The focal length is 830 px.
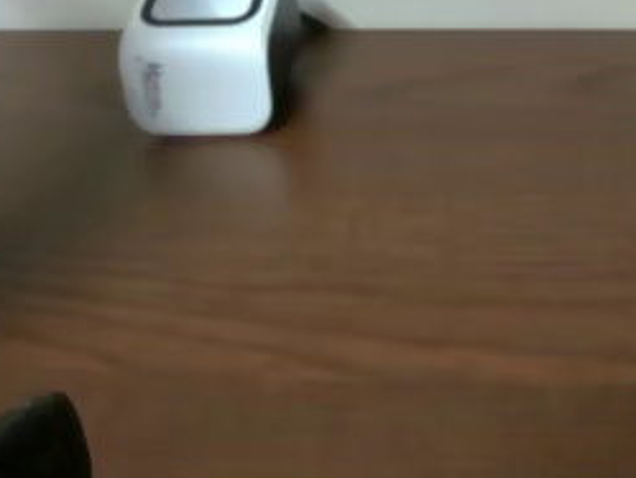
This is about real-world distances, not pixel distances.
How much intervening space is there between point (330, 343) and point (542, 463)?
10.4 centimetres

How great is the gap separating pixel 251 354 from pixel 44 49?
0.40 m

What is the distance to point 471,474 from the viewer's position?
0.945 feet

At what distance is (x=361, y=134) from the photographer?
487 mm

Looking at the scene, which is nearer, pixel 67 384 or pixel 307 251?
pixel 67 384

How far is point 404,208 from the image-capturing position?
1.377ft

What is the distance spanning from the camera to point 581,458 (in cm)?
28.3

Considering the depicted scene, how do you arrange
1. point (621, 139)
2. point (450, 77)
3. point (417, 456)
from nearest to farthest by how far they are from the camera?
1. point (417, 456)
2. point (621, 139)
3. point (450, 77)

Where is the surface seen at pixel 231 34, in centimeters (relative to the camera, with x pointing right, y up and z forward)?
(-4.7, 11.4, 47.3)

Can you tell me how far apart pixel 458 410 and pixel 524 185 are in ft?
0.50

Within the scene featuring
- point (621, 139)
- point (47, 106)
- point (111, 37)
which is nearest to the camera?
point (621, 139)

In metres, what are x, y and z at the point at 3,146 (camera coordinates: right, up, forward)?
(-0.183, 0.057, 0.537)

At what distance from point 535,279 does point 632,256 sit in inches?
1.86

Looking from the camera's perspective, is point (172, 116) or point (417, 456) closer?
point (417, 456)

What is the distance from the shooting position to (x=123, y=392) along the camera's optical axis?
352mm

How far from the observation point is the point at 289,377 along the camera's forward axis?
342 mm

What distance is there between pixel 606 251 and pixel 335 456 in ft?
0.51

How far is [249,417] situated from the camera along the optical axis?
0.33 meters

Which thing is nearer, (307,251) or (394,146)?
(307,251)

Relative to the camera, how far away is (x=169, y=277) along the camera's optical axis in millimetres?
407

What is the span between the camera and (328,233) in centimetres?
41.4

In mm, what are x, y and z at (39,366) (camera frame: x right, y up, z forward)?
(-110, -51, 373)

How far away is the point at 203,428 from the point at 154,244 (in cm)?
12.7
